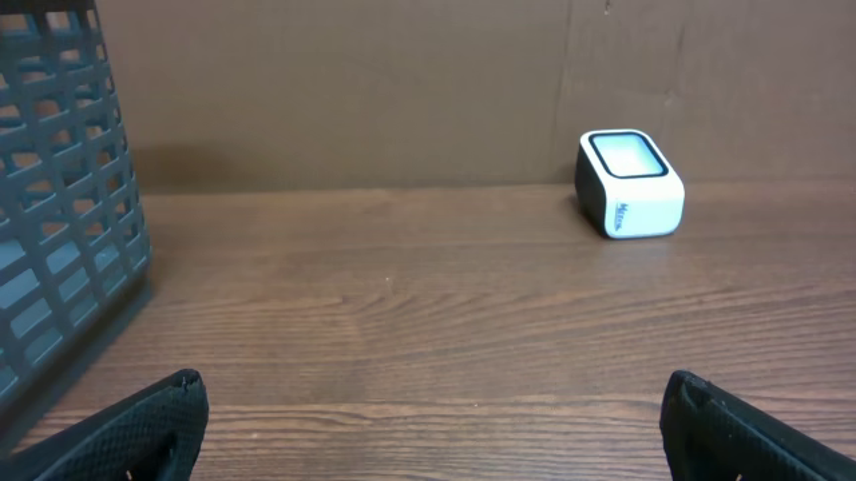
In order to align with the scanner at pixel (629, 183), should the arm translate left or right?

right

What is the projected distance from the fingertips to the scanner at pixel (629, 183) along the approach direction in centimetres?

37.1 cm

